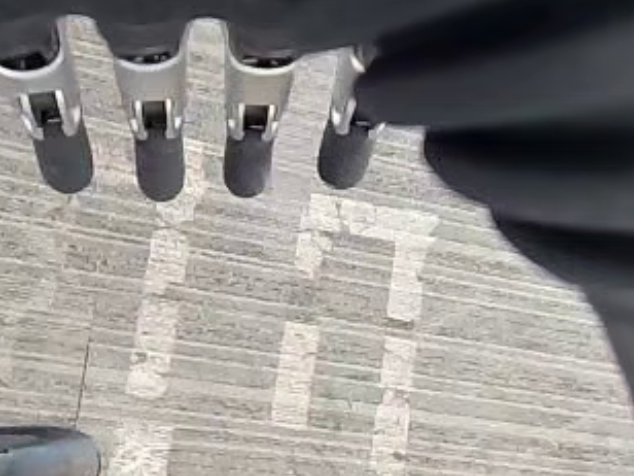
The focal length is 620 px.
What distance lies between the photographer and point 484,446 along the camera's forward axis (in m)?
0.71

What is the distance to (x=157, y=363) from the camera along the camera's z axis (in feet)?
1.91

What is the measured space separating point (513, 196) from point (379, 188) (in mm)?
625

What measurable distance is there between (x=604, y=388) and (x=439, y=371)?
0.22 m

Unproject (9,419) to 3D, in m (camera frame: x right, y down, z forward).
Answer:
(-0.273, 0.159, 0.526)

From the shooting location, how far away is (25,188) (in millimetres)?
551

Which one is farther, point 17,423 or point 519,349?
point 519,349

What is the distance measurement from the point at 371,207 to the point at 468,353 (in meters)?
0.19

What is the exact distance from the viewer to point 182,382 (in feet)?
1.93

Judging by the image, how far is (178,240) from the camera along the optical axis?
604 mm

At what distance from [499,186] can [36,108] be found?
0.327ft

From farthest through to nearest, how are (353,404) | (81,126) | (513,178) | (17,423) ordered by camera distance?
(353,404) → (17,423) → (81,126) → (513,178)

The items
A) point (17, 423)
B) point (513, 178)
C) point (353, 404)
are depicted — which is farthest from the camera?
point (353, 404)

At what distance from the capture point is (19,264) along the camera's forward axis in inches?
21.34

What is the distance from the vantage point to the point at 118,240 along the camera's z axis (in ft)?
1.91

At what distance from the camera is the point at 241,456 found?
0.60m

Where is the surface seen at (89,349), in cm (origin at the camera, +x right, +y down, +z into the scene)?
(-21.2, 10.2, 55.9)

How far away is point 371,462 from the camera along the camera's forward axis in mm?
657

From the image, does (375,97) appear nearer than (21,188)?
Yes

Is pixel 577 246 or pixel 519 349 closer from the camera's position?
pixel 577 246

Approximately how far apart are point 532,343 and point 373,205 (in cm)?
24.4

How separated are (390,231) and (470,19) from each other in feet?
2.08

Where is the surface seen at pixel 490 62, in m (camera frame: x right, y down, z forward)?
(0.019, -0.019, 0.071)
